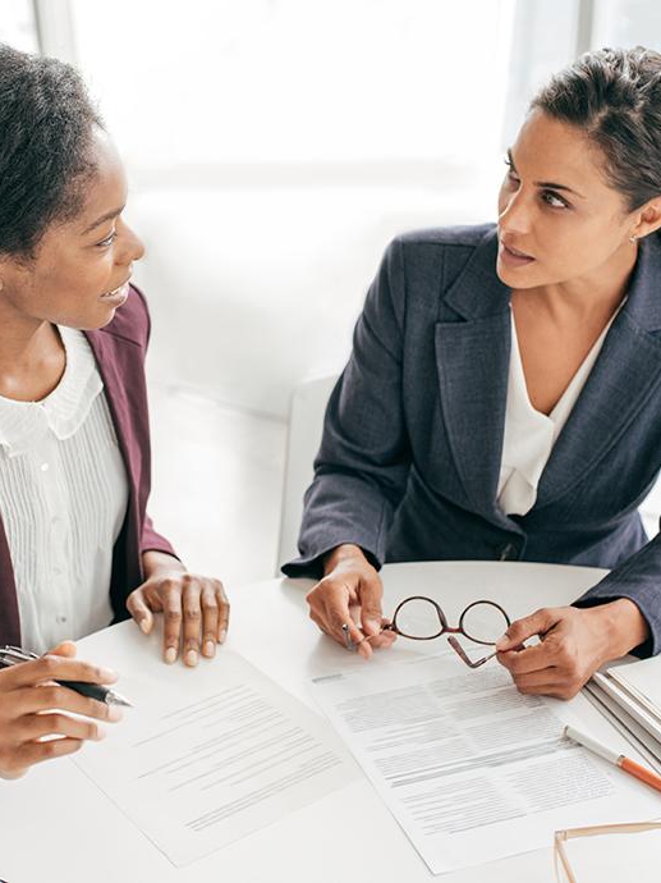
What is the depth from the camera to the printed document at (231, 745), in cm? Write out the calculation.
Edges: (97, 633), (276, 822)
True size parallel to the image plane ~ 25.0 cm
Apparent size = sqrt((276 - 97)**2 + (822 - 633)**2) = 260 px
Focal length ~ 1110 px
Distance = focal length * true size / apparent size = 1110 * 25.0 / 260 = 106.7 cm
